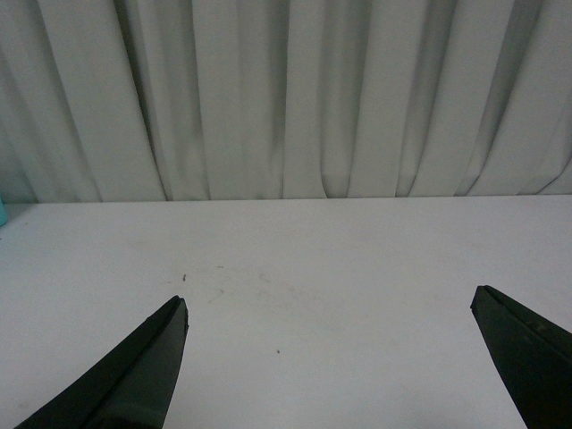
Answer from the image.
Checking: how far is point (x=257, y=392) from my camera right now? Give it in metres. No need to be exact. ~0.35m.
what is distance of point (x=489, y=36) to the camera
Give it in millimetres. ~517mm.
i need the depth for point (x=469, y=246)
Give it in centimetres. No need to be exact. ~62cm.
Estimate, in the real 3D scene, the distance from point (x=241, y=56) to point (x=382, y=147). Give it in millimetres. ~272mm.
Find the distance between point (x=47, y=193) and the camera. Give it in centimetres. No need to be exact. ~64cm.
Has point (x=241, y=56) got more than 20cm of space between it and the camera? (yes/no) Yes.
